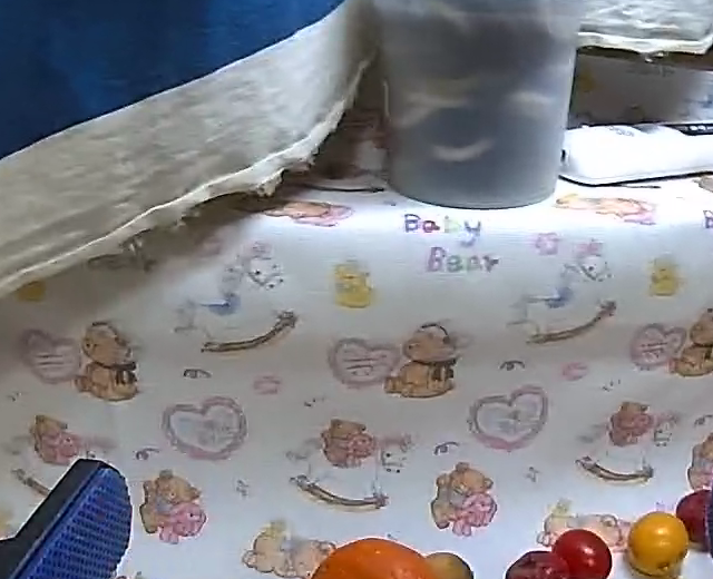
> I want to know how far pixel column 226, row 8 is from the lidded plastic tub located at column 479, row 81.
Roughly 4.0 in.
> Measure how far pixel column 527, row 528 and pixel column 461, row 392 are from each other.
Roughly 2.9 in.
> What is the depth value of the lidded plastic tub located at column 479, row 81?
Roughly 10.0 in.
> Report the depth value at pixel column 409, row 501.
Roughly 11.8 in.
> Distance of pixel column 260, row 498 from camera < 20 in? Answer yes or no.
Yes.
